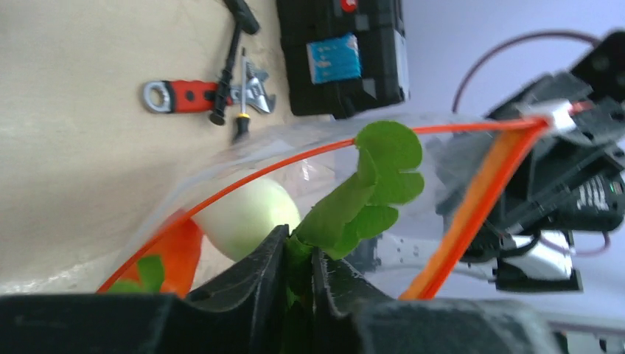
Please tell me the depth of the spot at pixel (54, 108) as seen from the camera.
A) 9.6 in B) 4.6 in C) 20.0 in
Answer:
A
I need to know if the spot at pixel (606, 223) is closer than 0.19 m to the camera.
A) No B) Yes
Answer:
A
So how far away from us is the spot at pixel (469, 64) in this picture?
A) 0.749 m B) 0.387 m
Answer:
A
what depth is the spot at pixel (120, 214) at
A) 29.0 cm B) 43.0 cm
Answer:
A
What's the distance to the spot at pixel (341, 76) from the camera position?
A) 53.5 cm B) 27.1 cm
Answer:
A
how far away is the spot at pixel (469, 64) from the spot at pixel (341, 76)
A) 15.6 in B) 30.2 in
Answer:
A
